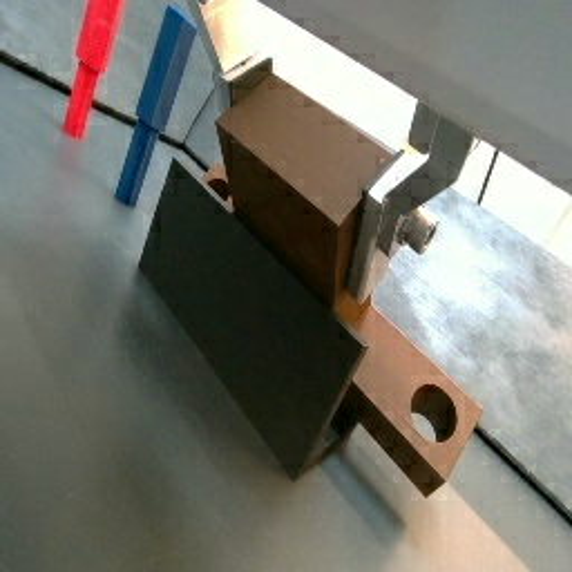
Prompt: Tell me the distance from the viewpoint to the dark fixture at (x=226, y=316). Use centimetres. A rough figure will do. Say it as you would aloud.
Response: Fifteen centimetres

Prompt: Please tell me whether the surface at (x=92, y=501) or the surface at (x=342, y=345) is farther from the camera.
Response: The surface at (x=342, y=345)

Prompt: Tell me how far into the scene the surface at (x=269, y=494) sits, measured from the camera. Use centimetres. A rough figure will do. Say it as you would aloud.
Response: Twelve centimetres

